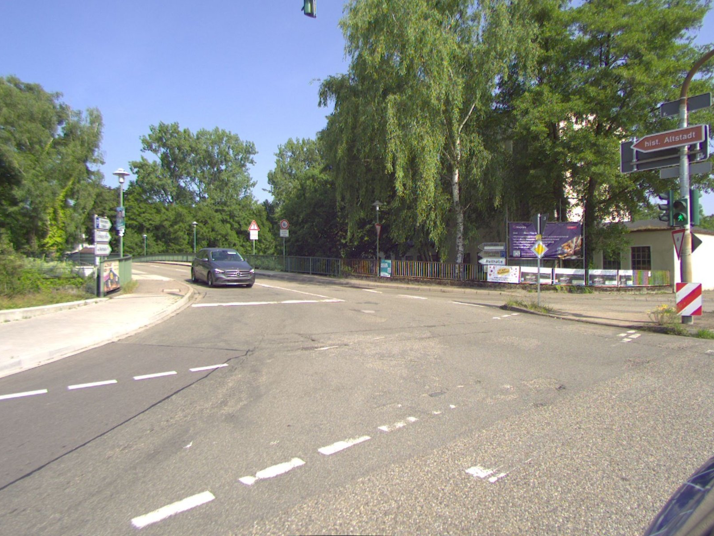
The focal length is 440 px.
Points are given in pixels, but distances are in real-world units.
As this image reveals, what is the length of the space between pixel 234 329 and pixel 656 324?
9.53 m

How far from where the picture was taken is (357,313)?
11458 millimetres

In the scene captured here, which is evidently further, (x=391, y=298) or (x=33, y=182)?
(x=33, y=182)

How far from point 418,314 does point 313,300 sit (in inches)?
138

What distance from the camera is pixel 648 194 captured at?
23.0 metres

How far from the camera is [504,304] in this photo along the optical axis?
46.7 feet

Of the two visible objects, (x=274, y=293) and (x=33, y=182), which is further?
(x=33, y=182)

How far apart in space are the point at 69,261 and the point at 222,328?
2161 centimetres

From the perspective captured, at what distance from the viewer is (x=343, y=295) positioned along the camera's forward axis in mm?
15618

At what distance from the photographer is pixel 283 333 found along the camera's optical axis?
8.53 m

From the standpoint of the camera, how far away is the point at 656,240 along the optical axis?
2516cm

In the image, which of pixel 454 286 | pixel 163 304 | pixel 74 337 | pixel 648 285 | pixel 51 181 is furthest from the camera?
pixel 51 181

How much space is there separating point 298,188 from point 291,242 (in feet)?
16.8

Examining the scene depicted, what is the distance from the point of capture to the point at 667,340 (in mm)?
9117

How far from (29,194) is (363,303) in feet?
107

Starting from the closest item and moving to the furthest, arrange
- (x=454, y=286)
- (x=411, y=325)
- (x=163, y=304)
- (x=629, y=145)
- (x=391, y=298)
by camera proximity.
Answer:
1. (x=411, y=325)
2. (x=163, y=304)
3. (x=629, y=145)
4. (x=391, y=298)
5. (x=454, y=286)

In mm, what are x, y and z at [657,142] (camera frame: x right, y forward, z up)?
(7459, 11236, 3004)

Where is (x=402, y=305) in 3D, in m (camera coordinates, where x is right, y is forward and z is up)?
(1.35, 13.34, -1.08)

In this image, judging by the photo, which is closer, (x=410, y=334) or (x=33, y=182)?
(x=410, y=334)

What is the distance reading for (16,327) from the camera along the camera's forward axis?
7787 millimetres

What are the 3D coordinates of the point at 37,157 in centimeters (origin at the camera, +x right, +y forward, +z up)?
(-2556, 3447, 852)

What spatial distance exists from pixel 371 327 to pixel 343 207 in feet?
63.3

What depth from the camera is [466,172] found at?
2226 cm
